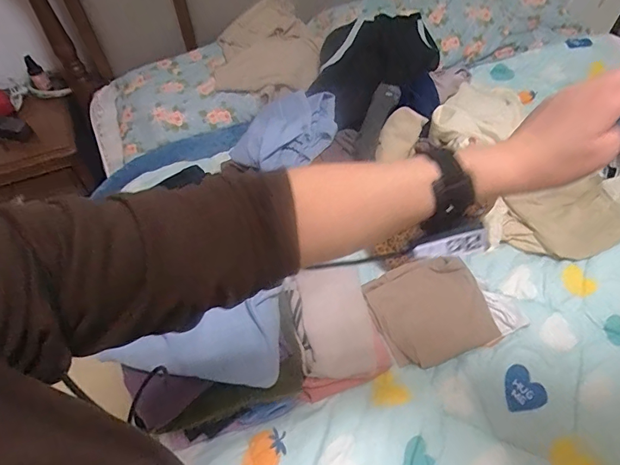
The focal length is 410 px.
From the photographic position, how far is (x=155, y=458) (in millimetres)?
258

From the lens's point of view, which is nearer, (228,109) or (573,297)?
(573,297)

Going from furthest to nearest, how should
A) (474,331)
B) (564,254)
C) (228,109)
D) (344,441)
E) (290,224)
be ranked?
1. (228,109)
2. (564,254)
3. (474,331)
4. (344,441)
5. (290,224)

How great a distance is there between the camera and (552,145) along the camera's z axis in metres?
0.320

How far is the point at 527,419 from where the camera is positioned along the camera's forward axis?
0.820 meters

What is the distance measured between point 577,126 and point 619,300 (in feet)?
2.772

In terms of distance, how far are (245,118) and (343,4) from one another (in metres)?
0.552

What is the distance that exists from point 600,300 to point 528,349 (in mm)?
234

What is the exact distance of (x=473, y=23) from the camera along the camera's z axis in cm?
135.1

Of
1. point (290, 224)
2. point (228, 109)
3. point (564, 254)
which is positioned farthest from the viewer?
point (228, 109)

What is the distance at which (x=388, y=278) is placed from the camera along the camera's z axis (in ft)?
3.191

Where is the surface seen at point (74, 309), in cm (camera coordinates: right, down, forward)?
(-11.4, 3.7, 20.1)

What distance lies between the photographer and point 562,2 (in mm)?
1373

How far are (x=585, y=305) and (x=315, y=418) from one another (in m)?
0.659

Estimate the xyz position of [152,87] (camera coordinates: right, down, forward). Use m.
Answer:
(-0.469, -0.433, 1.239)

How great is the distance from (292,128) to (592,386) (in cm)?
85.9

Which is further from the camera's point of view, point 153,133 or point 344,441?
point 153,133

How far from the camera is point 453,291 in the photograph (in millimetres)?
947

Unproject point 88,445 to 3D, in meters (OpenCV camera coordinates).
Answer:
(-0.115, 0.111, 0.216)

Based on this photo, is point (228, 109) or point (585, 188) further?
point (228, 109)

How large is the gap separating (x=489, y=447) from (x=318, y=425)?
1.090ft

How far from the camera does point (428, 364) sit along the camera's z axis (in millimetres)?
902

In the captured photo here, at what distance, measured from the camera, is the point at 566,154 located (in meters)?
0.320
